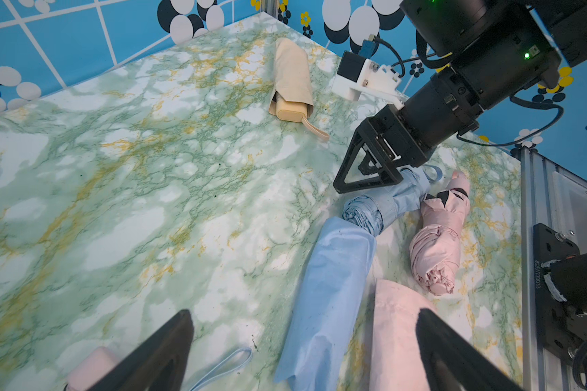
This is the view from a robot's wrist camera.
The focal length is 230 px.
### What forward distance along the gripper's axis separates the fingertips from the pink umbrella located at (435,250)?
Approximately 15 centimetres.

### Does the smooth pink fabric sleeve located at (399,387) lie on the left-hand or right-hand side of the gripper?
Right.

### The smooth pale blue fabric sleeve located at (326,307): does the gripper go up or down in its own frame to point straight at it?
Down.

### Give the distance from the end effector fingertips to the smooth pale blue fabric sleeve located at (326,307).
Approximately 14 centimetres.

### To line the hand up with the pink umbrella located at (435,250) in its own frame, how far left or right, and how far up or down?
Right by 16 centimetres / down by 9 centimetres.

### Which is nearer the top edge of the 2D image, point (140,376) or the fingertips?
The fingertips.

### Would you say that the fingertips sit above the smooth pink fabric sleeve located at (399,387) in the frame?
Yes.

